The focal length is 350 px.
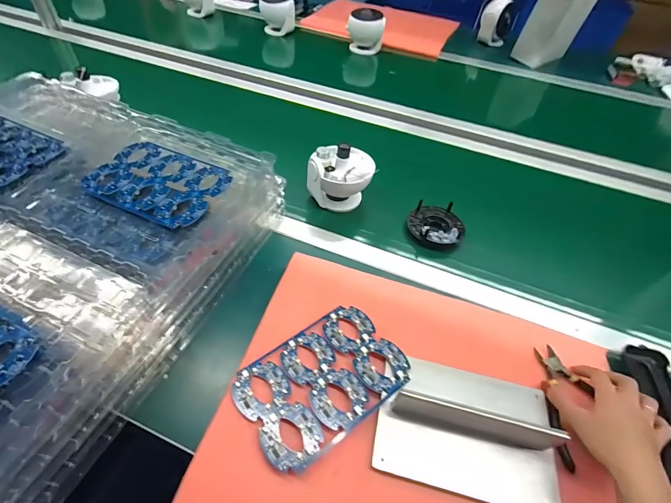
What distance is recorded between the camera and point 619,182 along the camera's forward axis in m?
1.10

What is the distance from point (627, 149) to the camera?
1.48m

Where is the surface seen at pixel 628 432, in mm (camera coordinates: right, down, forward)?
(304, 190, 374)

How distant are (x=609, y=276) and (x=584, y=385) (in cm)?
88.8

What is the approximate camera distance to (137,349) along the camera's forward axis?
387mm

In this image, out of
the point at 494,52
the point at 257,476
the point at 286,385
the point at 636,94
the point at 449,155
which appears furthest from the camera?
the point at 449,155

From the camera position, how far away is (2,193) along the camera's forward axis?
47.9 cm

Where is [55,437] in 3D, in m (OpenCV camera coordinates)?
(-0.268, 0.178, 0.314)

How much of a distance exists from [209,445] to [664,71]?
1704 millimetres

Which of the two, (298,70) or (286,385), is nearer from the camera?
(286,385)

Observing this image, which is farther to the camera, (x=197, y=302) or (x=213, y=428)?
(x=197, y=302)

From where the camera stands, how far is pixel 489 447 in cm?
41.6

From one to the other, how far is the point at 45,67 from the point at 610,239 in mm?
1922

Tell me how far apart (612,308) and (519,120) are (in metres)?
0.77

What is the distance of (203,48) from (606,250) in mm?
1600

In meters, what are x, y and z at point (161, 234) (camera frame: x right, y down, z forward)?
(-0.245, -0.023, 0.474)

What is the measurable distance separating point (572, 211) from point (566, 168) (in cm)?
14.6

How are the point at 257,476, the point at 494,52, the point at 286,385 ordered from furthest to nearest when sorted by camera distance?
the point at 494,52, the point at 286,385, the point at 257,476

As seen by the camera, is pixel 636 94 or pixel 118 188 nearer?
pixel 118 188

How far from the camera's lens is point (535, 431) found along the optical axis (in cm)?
37.8

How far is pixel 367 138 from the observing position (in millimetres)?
1613

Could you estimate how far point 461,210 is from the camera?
5.100 ft

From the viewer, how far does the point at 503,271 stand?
1450 millimetres
